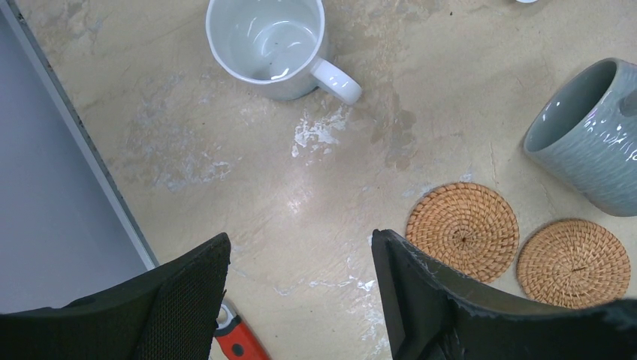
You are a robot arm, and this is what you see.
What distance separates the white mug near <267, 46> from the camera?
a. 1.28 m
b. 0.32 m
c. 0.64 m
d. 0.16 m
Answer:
b
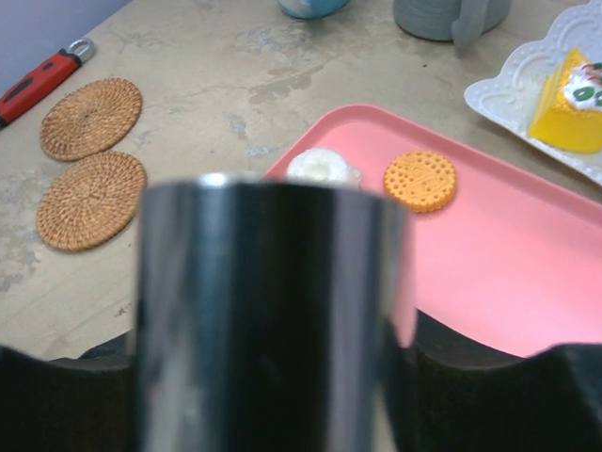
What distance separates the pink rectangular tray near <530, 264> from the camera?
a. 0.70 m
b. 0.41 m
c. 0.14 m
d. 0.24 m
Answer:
d
